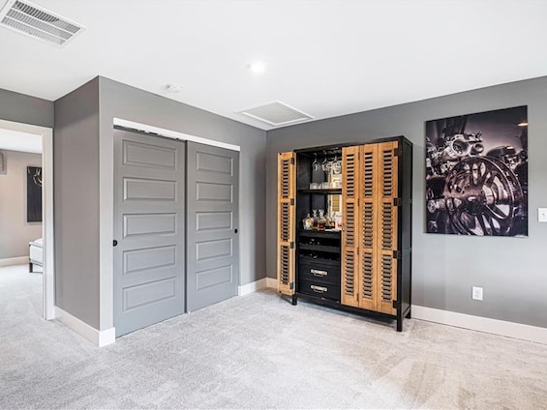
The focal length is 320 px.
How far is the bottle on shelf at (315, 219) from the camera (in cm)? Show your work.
Endpoints: (315, 209), (315, 229)
True size ≈ 25.2 cm
Apparent size = 229 - 209 = 20 px
Depth = focal length × true size / apparent size = 320 × 25.2 / 20 = 403.2 cm
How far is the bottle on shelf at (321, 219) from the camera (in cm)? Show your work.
Endpoints: (322, 209), (322, 230)
True size ≈ 27.2 cm
Apparent size = 230 - 209 = 21 px
Depth = focal length × true size / apparent size = 320 × 27.2 / 21 = 414.5 cm
